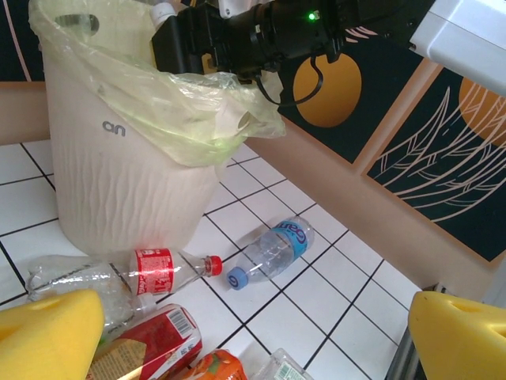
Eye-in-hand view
closest between the blue-capped bottle and the bin:
the bin
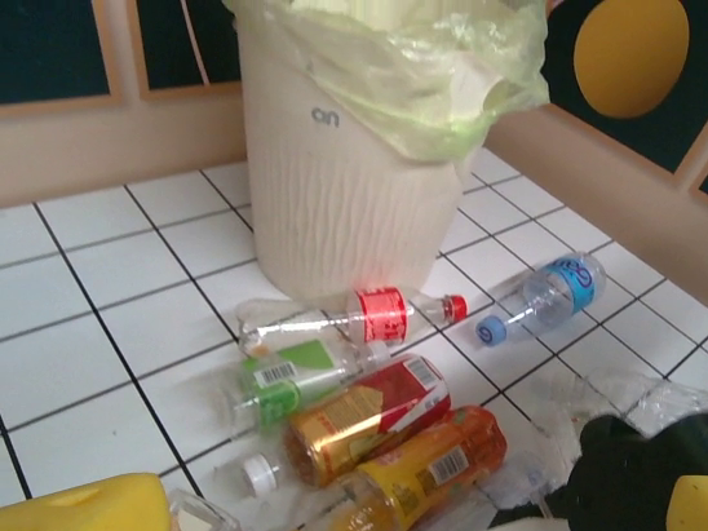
closest between the blue-capped bottle @ (556, 291) and the orange juice bottle @ (377, 503):
the orange juice bottle
